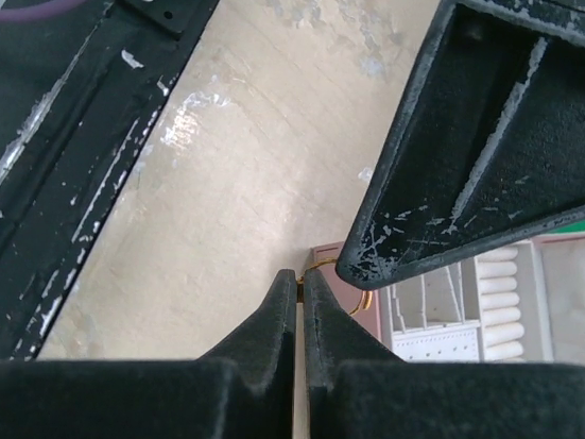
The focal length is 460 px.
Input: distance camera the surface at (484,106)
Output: 11.1 cm
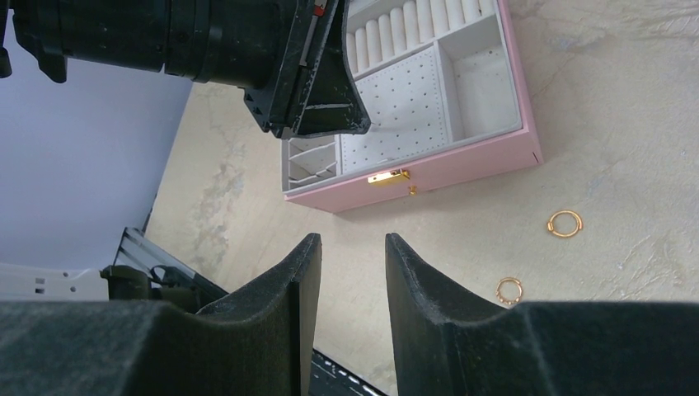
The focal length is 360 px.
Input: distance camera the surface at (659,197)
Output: 25.5 cm
